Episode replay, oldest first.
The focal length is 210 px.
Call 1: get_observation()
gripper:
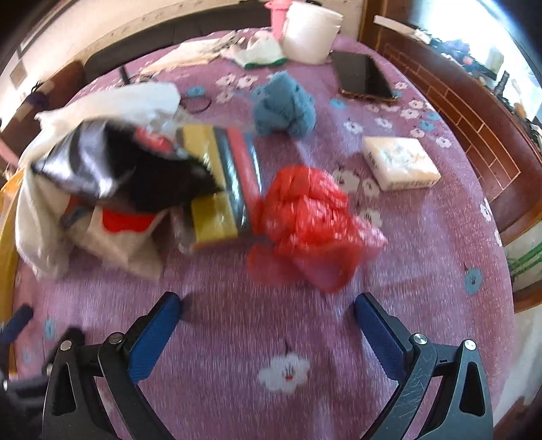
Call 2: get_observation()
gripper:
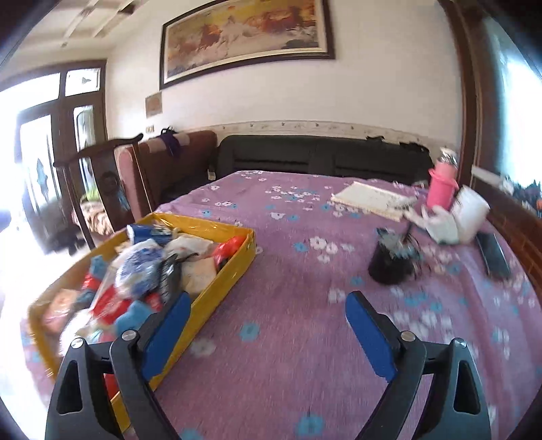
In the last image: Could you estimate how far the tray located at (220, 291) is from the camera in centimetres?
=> Roughly 22.1 cm.
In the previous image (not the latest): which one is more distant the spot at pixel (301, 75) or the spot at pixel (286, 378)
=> The spot at pixel (301, 75).
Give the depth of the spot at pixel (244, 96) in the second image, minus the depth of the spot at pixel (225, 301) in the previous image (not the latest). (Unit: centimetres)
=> 148.7 cm.
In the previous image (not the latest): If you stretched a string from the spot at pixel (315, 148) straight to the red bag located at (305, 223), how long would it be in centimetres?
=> Roughly 9.6 cm.
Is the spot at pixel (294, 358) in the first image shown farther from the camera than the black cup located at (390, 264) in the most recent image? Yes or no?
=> No.
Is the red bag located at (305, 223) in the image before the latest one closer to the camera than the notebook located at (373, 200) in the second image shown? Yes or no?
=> Yes.
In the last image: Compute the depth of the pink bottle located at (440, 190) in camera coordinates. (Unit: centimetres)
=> Roughly 41.6 cm.
